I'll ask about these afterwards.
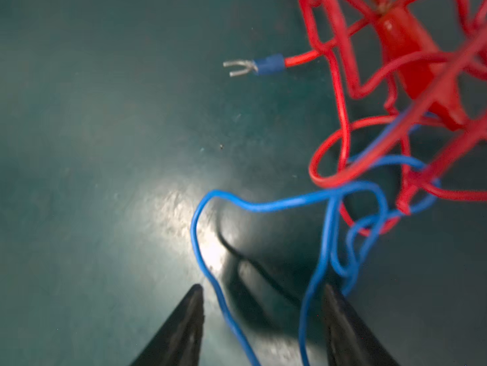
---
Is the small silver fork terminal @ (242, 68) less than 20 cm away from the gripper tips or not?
yes
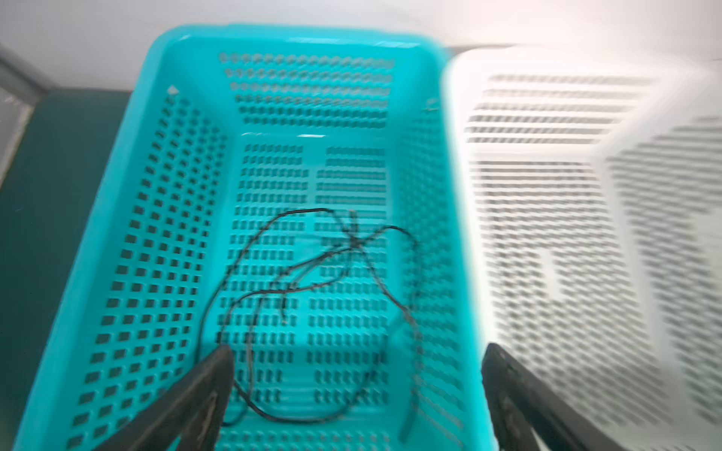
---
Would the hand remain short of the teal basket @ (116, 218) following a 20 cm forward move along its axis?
no
